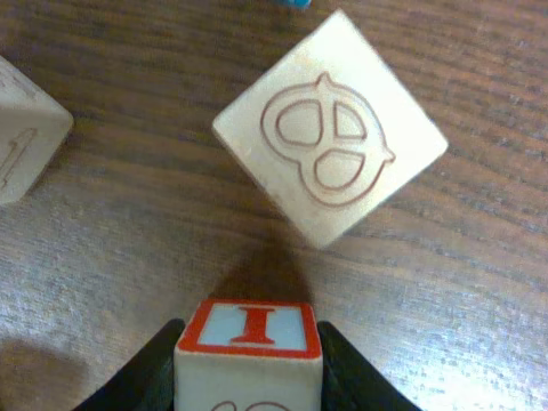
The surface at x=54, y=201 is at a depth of 10 cm.
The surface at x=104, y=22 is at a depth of 10 cm.
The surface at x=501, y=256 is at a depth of 10 cm.
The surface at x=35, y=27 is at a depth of 10 cm.
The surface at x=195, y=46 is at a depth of 10 cm.
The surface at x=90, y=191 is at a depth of 10 cm.
